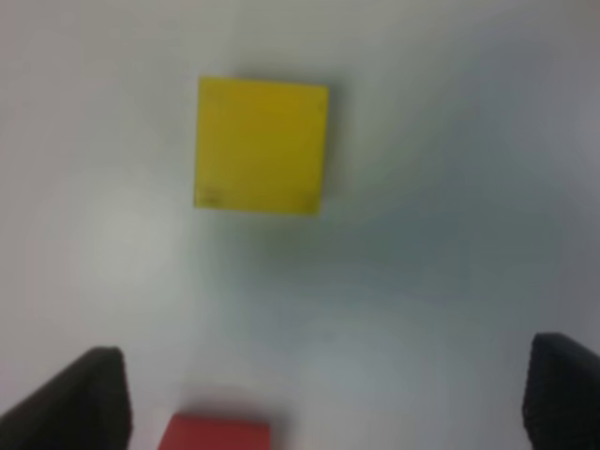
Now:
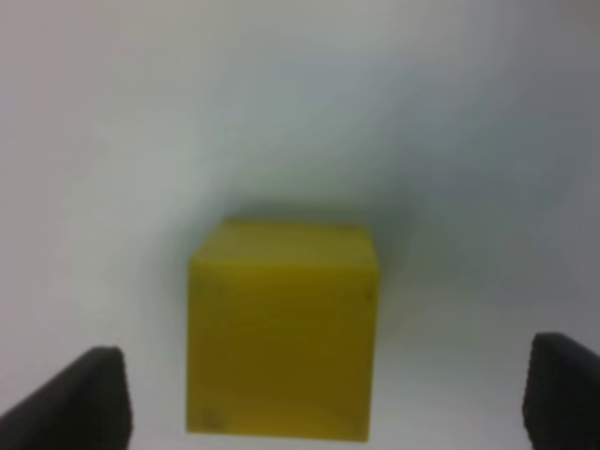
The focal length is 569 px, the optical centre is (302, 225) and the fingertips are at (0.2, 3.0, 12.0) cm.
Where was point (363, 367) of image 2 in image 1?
[315, 157]
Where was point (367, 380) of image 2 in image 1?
[317, 166]
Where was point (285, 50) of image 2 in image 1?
out of view
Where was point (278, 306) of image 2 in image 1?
[260, 112]
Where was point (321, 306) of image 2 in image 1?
[288, 114]
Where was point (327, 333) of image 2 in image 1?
[292, 133]
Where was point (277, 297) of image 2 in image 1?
[260, 106]
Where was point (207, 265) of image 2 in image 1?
[213, 80]
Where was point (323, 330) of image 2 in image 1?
[289, 131]
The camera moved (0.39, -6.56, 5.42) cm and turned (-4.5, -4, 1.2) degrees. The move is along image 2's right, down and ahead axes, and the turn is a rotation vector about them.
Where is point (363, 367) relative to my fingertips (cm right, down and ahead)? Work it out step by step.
Same point in image 1: (315, 157)
Lens distortion: small
Without the rotation = (315, 157) rotated by (4.5, 4, -1.2) degrees = (353, 110)
Shift in y = 110 - 367 = -257 px
Pixels from centre = 110 - 225 = -115 px
Depth = (focal length * move down - pixels from centre * move ahead) / shift = (569 * (-6.56) - (-115) * 5.42) / (-257) = (-3732.64 - (-623.3)) / (-257) = -3109.34 / (-257) = 12.1 cm
Right of the camera = (x - centre x) * depth / focal length = (363 - 302) * 12.1 / 569 = 1.3 cm
Down from the camera = (y - centre y) * depth / focal length = (367 - 225) * 12.1 / 569 = 3.0 cm
Offset = (right, down, depth) - fingertips = (1.3, 3.0, 12.1) - (0.2, 3.0, 12.0) = (1.1, 0.0, 0.1) cm
Between the fingers? yes
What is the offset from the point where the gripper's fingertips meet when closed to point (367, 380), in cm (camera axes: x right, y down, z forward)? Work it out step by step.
Same point in image 1: (317, 166)
Lens distortion: small
Without the rotation = (317, 166) rotated by (4.5, 4, -1.2) degrees = (356, 119)
Shift in y = 119 - 380 = -261 px
Pixels from centre = 119 - 225 = -106 px
Depth = (focal length * move down - pixels from centre * move ahead) / shift = (569 * (-6.56) - (-106) * 5.42) / (-261) = (-3732.64 - (-574.52)) / (-261) = -3158.12 / (-261) = 12.1 cm
Right of the camera = (x - centre x) * depth / focal length = (367 - 302) * 12.1 / 569 = 1.4 cm
Down from the camera = (y - centre y) * depth / focal length = (380 - 225) * 12.1 / 569 = 3.3 cm
Offset = (right, down, depth) - fingertips = (1.4, 3.3, 12.1) - (0.2, 3.0, 12.0) = (1.2, 0.3, 0.1) cm
Between the fingers? yes
